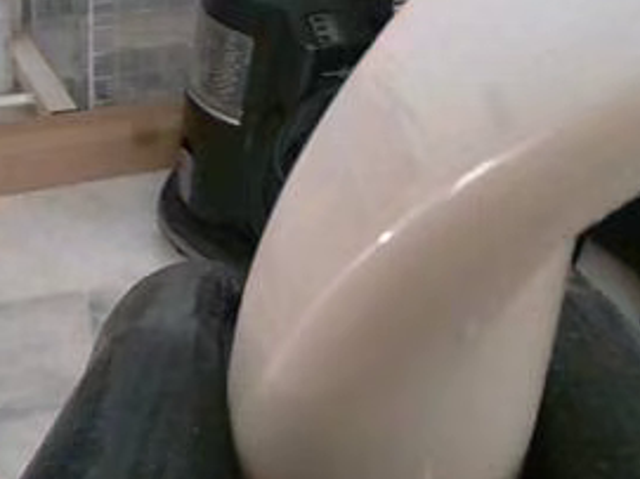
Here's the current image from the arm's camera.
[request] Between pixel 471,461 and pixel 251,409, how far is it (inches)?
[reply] 0.6
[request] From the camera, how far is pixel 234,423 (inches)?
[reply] 2.7
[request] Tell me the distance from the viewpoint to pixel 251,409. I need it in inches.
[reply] 2.6
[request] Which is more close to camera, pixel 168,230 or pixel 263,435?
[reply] pixel 263,435
